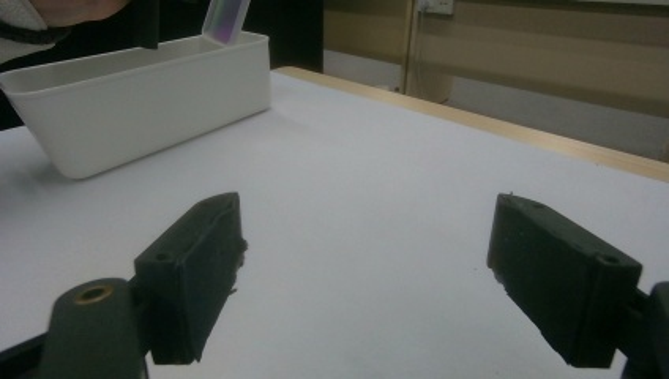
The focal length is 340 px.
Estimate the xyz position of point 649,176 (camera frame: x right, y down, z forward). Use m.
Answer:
(0.350, -0.015, 0.378)

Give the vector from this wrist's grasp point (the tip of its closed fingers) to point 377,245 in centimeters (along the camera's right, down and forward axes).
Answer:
(2.6, 3.8, 15.8)

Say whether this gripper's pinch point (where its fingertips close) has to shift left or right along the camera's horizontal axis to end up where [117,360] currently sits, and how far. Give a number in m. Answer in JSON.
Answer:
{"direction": "left", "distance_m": 0.038}

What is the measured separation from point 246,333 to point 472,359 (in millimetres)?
134

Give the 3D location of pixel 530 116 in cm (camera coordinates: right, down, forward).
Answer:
(83.4, -31.0, 144.3)

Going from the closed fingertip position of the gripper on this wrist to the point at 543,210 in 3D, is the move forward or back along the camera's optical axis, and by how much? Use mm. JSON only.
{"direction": "back", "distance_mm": 30}

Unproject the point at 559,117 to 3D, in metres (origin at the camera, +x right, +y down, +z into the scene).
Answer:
(0.917, -0.291, 1.385)

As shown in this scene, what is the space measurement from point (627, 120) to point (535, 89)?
33.2cm

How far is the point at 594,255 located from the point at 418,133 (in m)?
0.374

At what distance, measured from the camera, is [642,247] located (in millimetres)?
265

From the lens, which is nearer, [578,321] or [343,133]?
[578,321]

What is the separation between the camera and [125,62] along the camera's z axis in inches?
16.57

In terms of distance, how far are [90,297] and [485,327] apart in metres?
0.214

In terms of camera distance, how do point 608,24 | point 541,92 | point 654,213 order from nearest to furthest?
1. point 654,213
2. point 608,24
3. point 541,92

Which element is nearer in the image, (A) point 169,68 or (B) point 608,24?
(A) point 169,68

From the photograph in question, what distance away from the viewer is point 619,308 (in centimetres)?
6.5

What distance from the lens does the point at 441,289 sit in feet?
0.773

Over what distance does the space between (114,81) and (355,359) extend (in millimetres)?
330

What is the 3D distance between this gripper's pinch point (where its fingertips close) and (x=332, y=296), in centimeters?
13.7

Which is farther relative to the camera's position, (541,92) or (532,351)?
(541,92)

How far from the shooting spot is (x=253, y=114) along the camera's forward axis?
0.466 meters

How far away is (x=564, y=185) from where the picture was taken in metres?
0.334

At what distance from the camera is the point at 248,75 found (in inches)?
17.13

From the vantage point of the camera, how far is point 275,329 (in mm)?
213

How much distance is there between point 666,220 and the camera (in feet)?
0.956

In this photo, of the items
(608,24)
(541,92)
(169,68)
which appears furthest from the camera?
(541,92)

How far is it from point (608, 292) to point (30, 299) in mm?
312
